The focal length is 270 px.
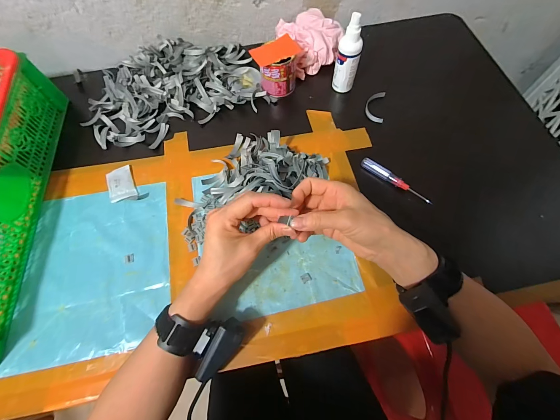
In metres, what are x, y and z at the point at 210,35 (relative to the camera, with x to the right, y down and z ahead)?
(-0.143, -0.358, 0.547)

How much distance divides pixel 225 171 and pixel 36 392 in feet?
1.213

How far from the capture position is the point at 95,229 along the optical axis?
40.7cm

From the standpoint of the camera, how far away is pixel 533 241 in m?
0.409

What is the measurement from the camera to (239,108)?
0.517 metres

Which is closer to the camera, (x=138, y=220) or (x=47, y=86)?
(x=138, y=220)

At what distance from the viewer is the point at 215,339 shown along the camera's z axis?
298 mm

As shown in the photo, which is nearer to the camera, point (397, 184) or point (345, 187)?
point (345, 187)

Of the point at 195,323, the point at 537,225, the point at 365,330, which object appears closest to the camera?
the point at 195,323

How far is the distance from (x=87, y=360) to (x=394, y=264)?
0.397m

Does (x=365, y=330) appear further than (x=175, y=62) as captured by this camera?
No

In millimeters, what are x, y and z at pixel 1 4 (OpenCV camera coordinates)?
(-462, -341, 441)

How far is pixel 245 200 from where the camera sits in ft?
0.899

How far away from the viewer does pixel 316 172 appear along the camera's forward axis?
0.410m

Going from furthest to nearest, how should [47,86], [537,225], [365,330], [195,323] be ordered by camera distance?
[47,86] > [537,225] > [365,330] > [195,323]

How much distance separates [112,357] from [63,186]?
0.291 meters

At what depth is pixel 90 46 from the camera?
0.521 m

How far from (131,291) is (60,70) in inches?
20.01

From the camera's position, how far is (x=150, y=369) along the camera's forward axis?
27.8 centimetres

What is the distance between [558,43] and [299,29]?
78.6cm

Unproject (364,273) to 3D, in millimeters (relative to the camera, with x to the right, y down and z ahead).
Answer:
(119, 89, 372)

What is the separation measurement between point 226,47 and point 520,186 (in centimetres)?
61.3

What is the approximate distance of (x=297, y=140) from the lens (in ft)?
1.534
